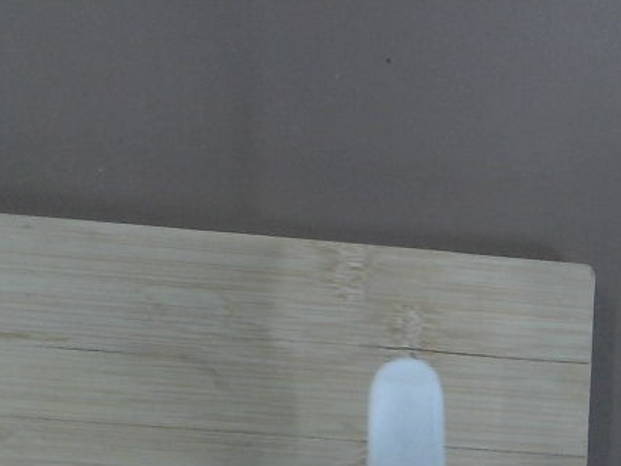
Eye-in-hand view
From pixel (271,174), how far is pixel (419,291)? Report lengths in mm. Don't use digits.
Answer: Sixty-eight millimetres.
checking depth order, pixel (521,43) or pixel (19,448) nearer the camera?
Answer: Pixel (19,448).
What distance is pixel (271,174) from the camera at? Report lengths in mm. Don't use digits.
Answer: Two hundred forty-two millimetres.
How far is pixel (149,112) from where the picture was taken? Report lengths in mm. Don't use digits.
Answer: Two hundred forty-five millimetres.
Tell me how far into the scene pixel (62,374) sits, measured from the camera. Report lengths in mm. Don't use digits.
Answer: Two hundred eighteen millimetres.
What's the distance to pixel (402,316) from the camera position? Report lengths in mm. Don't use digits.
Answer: Two hundred twenty millimetres.
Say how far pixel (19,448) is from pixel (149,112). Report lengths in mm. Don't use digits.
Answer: One hundred twenty millimetres.
